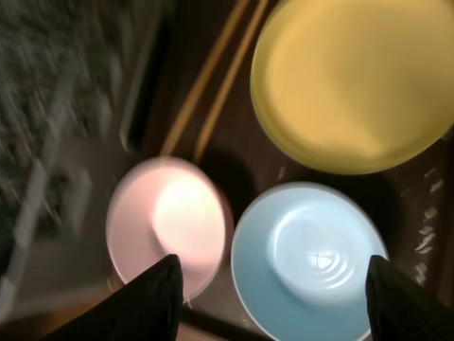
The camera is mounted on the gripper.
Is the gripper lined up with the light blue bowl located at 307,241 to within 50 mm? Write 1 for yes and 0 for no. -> 0
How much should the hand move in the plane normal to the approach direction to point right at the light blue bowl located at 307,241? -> right: 32 mm, down: 99 mm
